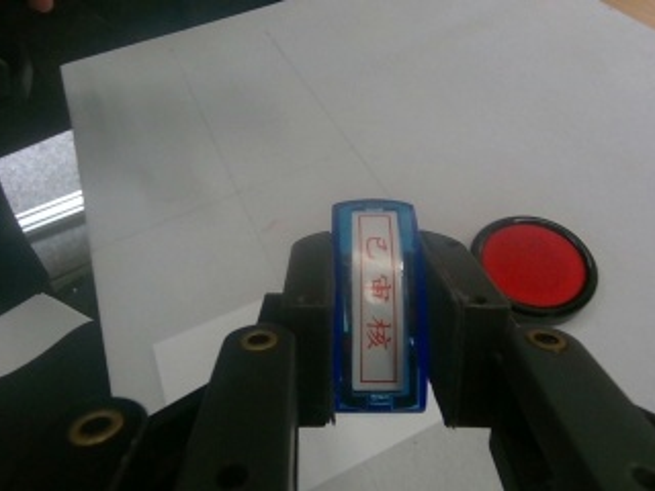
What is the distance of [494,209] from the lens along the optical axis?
0.945 feet

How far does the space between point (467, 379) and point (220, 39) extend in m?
0.451

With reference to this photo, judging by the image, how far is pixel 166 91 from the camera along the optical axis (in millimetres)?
401

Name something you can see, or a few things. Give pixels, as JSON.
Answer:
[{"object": "blue stamp", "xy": [377, 303]}]

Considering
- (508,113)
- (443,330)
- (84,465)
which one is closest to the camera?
(84,465)

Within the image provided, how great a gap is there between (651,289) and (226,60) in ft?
1.263

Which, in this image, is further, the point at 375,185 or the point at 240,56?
the point at 240,56

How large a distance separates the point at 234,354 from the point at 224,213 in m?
0.252

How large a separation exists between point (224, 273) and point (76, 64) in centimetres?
31.3

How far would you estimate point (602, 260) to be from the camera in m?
0.257

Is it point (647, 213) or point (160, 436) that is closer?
point (160, 436)

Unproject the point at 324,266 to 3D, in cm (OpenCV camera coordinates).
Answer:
(-0.1, 0.4, 8.9)

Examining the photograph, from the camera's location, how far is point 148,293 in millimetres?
278

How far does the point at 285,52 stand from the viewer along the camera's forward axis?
418 millimetres

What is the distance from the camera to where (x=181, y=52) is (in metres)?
0.438

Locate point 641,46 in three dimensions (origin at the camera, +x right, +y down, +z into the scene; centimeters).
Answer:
(26.9, -17.1, 37.3)

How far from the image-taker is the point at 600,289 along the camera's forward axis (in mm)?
247

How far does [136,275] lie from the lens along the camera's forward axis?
11.32 inches
